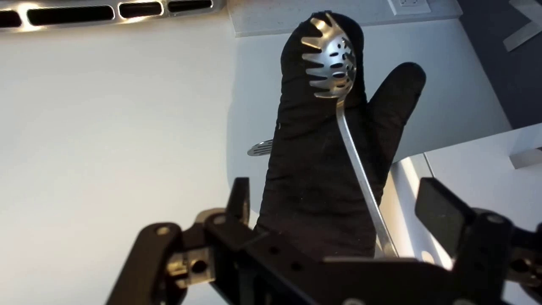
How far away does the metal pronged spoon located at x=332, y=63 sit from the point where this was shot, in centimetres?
The metal pronged spoon located at x=332, y=63 sits about 31.5 centimetres away.
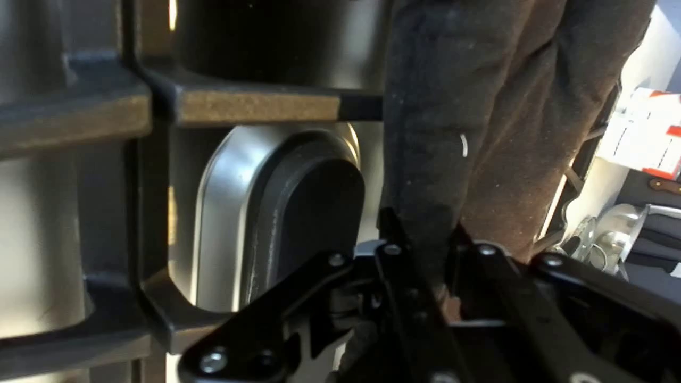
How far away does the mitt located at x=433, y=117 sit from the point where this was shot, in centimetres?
The mitt located at x=433, y=117 sits about 13.2 centimetres away.
